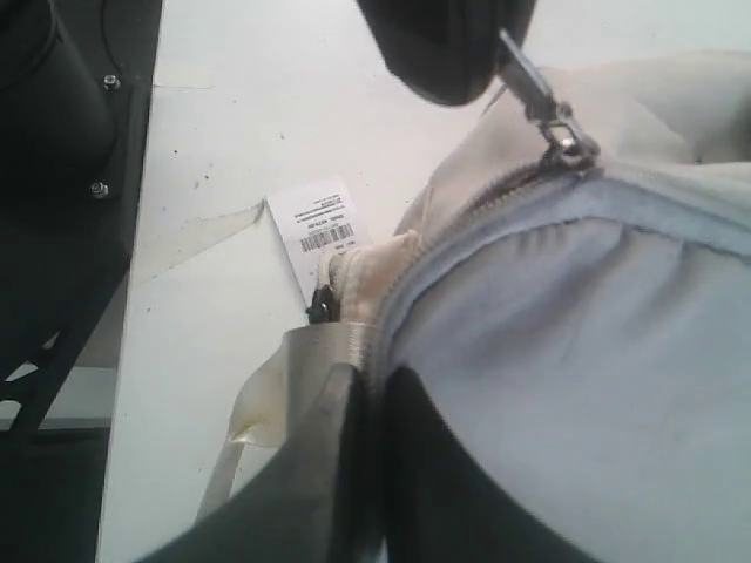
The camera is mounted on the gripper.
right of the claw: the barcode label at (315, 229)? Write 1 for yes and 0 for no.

0

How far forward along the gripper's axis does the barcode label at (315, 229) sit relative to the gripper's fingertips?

Approx. 21.4 centimeters.

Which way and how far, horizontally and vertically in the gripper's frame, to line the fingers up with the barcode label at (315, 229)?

Left: 3.1 centimeters and down: 2.9 centimeters.

